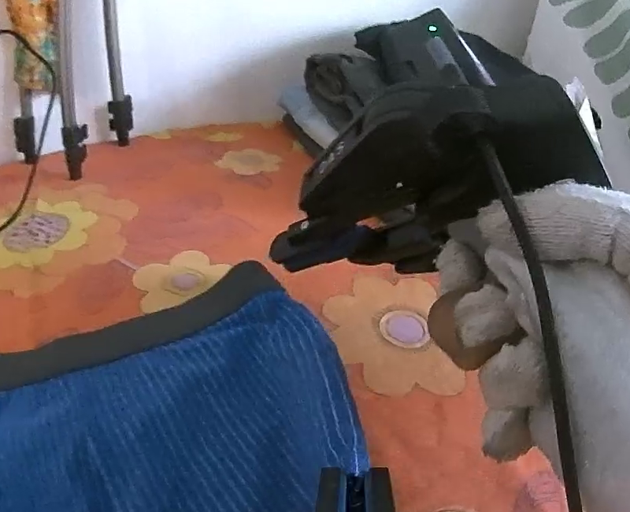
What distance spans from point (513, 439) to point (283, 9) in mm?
510

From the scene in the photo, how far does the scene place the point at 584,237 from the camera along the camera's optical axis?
0.13 meters

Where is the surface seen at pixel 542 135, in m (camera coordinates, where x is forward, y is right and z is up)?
(0.138, 0.069, 0.041)

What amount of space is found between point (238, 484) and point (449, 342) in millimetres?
101

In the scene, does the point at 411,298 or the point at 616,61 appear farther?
the point at 616,61

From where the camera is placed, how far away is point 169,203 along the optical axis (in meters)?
0.38

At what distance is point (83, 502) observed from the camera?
157 mm

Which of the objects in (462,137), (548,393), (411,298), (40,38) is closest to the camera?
(548,393)

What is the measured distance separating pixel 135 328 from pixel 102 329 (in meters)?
0.02

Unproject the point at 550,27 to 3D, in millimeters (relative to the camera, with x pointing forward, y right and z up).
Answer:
(547, 300, 324)

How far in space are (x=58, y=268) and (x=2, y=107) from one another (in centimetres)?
25.4

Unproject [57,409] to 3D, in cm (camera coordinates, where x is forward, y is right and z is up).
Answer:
(19.2, -12.0, -6.4)

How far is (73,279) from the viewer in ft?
0.95

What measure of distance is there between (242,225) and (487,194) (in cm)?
23.1

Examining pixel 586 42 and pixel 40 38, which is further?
pixel 586 42

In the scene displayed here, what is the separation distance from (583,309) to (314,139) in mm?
385

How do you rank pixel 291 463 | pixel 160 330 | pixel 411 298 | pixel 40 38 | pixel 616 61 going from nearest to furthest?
pixel 291 463 < pixel 160 330 < pixel 411 298 < pixel 40 38 < pixel 616 61

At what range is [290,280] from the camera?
12.13 inches

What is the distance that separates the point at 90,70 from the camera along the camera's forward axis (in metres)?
0.44

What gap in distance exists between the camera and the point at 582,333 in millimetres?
123

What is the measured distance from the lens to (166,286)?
0.29 meters

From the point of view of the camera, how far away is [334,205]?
0.21m
